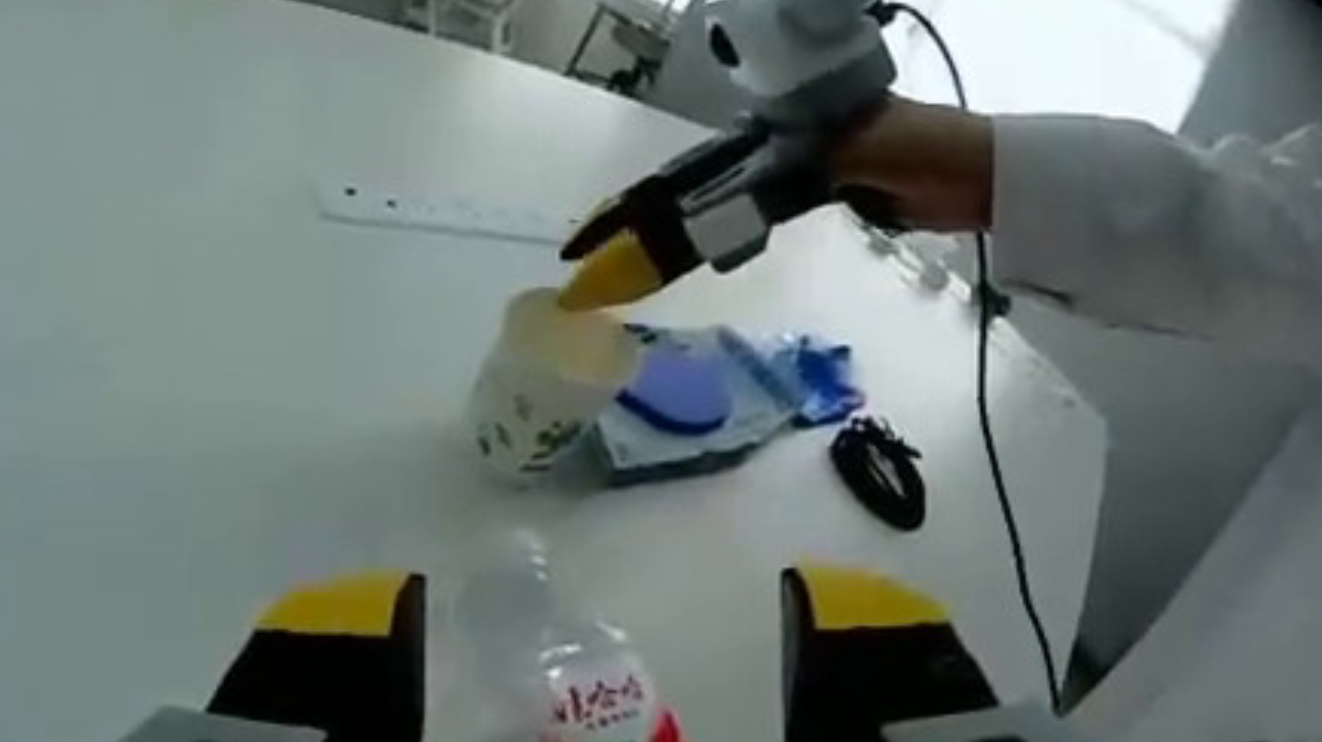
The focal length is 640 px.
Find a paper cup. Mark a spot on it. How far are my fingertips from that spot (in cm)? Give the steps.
Where the fingertips would meet: at (591, 540), depth ≈ 12.4 cm
Paper cup: at (560, 367), depth ≈ 27.2 cm
Ahead = object depth − fingertip depth = 27.2 − 12.4 = 14.8 cm
Right of the fingertips ≈ -1.6 cm
Down from the fingertips ≈ -1.8 cm
Distance = √(ahead² + right² + down²) = √(14.8² + (-1.6)² + (-1.8)²) = 15.0 cm
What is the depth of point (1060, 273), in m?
0.231
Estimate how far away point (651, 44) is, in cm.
306.4
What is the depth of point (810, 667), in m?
0.078
